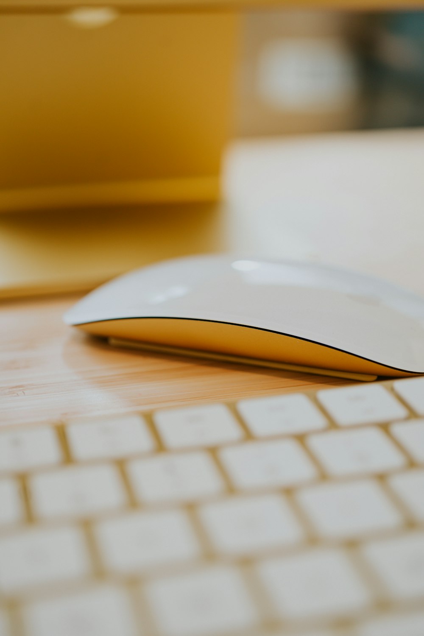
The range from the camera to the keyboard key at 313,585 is 6 inches.
